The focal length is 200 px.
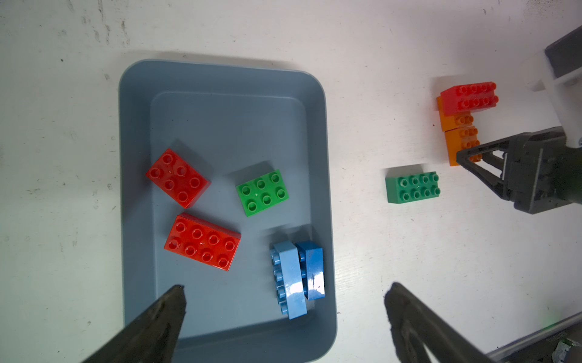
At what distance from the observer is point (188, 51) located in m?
0.222

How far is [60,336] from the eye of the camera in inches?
7.32

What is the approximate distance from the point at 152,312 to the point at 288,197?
0.153 m

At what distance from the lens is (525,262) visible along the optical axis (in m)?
0.324

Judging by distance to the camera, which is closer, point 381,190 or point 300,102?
point 300,102

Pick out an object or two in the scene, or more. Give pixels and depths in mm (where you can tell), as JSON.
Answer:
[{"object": "metal rail", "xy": [536, 338]}, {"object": "tray", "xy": [220, 78], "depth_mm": 205}]

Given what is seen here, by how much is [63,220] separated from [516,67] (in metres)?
0.640

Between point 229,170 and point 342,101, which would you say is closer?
point 229,170

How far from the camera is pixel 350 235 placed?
257 mm

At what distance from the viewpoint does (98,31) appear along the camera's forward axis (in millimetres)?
203

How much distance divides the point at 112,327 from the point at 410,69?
1.473ft

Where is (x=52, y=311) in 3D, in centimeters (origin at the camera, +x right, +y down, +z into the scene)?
(-21.4, 11.4, 18.5)

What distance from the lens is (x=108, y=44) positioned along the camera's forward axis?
0.205 meters

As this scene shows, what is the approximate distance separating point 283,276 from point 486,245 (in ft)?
1.059

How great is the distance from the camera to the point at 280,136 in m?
0.239

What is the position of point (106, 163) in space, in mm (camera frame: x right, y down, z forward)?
(-177, -14, 200)

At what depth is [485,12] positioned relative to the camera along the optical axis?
1.067ft

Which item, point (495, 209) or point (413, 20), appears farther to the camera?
point (495, 209)
